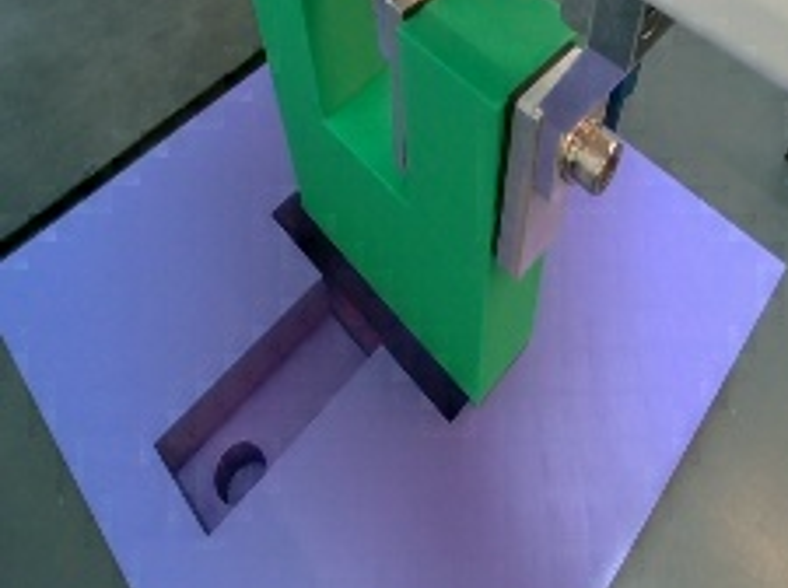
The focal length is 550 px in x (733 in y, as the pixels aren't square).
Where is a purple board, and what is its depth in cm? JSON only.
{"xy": [404, 572], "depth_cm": 16.8}
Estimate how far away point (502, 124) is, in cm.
11.7
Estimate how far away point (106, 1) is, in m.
0.306
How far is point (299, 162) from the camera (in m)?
0.207
